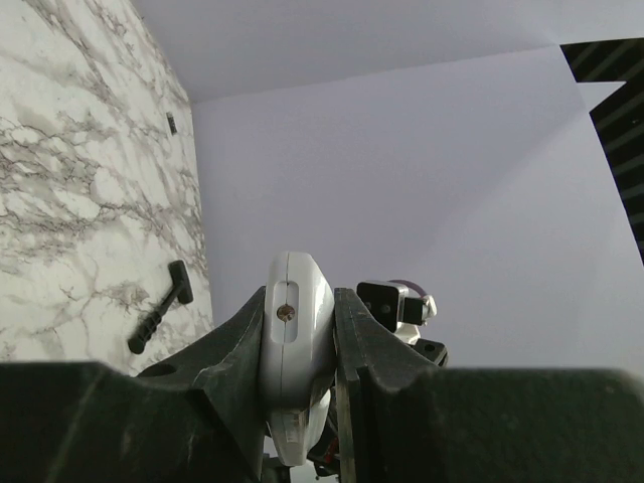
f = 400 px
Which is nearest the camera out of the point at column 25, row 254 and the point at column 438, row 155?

the point at column 25, row 254

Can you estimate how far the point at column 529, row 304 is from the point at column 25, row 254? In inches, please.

~34.6 inches

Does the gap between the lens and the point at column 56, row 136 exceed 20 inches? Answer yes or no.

no

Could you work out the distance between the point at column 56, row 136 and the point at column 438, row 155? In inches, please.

~30.2 inches

